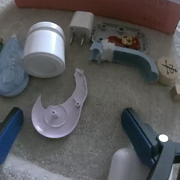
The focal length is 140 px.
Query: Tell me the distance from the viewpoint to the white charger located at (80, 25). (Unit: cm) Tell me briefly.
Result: In camera coordinates, the white charger located at (80, 25) has a depth of 14.5 cm.
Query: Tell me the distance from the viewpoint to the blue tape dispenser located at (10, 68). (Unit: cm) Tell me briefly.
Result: In camera coordinates, the blue tape dispenser located at (10, 68) has a depth of 13.6 cm.
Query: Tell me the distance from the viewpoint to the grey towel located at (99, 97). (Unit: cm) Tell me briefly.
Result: In camera coordinates, the grey towel located at (99, 97) has a depth of 12.3 cm.
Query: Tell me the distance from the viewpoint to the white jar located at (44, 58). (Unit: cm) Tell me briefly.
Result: In camera coordinates, the white jar located at (44, 58) has a depth of 11.3 cm.
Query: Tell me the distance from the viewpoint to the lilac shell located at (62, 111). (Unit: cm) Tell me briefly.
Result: In camera coordinates, the lilac shell located at (62, 111) has a depth of 11.8 cm.
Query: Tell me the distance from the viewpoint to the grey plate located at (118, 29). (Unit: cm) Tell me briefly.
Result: In camera coordinates, the grey plate located at (118, 29) has a depth of 15.9 cm.
